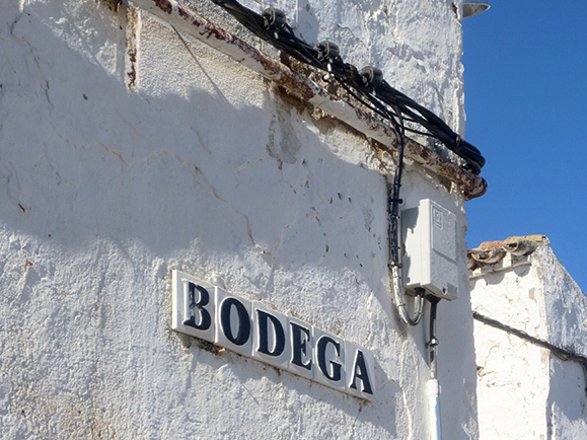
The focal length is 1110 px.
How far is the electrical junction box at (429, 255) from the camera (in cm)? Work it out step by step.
Edges: (428, 199), (431, 294)
True size: about 37.1 cm
Size in pixels = sqrt((431 - 428)^2 + (294 - 199)^2) = 95 px
Depth = focal length * true size / size in pixels = 1110 * 37.1 / 95 = 433.5 cm
